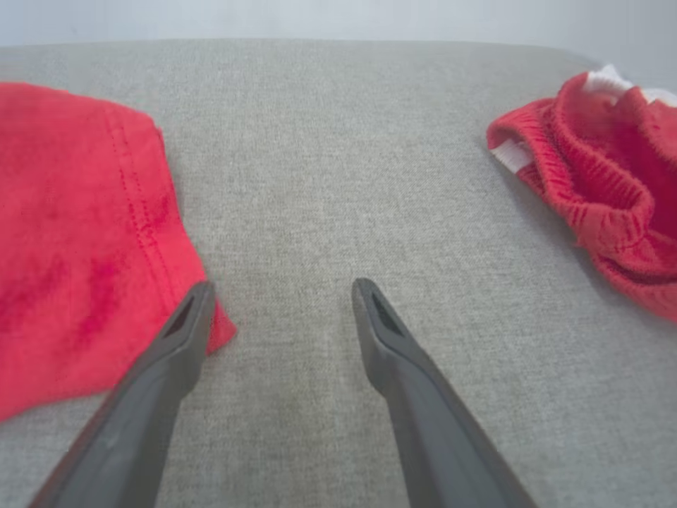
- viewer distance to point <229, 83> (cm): 18
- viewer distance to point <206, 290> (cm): 9
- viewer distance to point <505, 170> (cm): 19
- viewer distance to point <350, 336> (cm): 11
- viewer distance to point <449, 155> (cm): 18
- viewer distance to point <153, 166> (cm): 12
